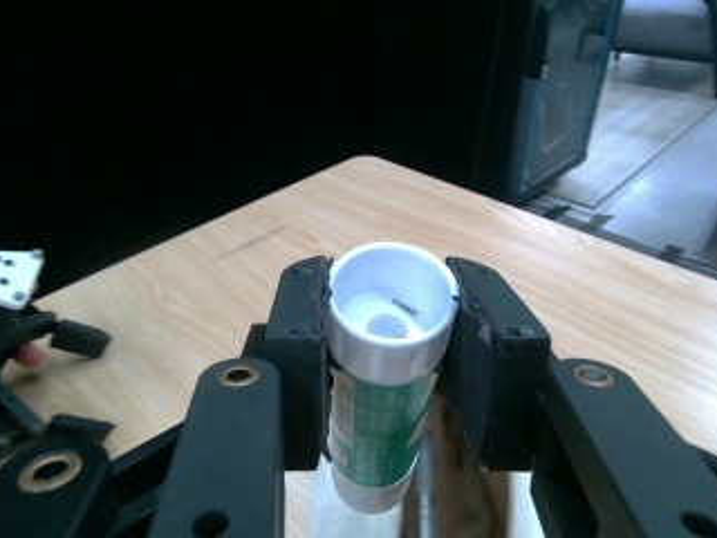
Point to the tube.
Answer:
[388, 337]

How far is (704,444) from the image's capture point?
1.007 feet

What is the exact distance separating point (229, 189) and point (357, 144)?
18.65 inches

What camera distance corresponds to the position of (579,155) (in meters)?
1.942

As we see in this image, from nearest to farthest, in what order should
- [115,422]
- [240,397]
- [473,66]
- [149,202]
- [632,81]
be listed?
[240,397], [115,422], [149,202], [473,66], [632,81]

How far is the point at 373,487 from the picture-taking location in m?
0.138

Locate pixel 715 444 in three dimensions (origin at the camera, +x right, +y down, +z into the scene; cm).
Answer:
(22.2, 11.0, 30.7)

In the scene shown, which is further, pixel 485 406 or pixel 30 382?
pixel 30 382

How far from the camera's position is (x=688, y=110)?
2.551m

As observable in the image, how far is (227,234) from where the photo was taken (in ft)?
1.742

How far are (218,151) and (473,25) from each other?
28.12 inches

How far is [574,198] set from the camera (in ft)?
6.141

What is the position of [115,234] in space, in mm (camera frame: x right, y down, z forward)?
(-514, -74, 1014)

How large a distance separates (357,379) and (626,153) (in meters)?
2.441

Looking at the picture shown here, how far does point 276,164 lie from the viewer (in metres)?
1.283

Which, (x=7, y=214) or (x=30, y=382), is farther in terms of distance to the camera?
(x=7, y=214)

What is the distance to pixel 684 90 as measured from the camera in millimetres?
2804

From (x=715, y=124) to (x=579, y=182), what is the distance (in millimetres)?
1017
